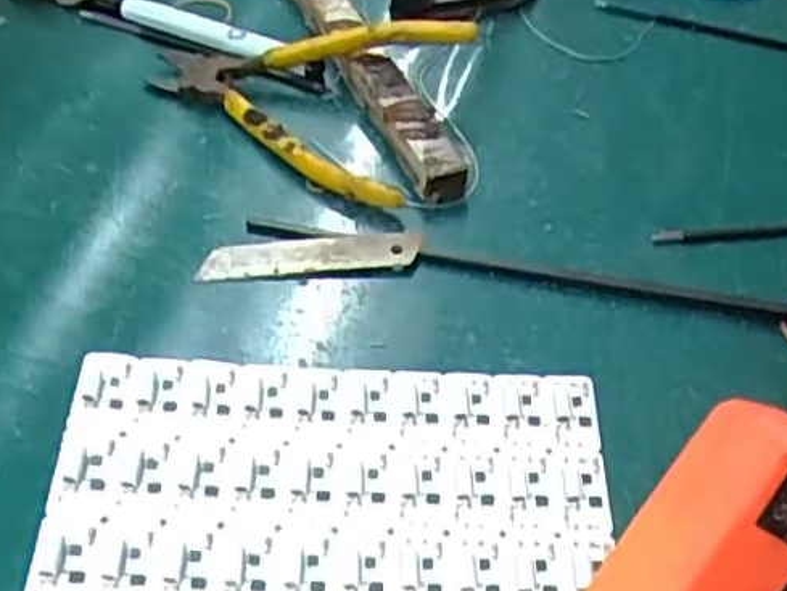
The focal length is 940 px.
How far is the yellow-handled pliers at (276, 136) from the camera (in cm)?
45.2
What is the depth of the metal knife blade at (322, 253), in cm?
40.2
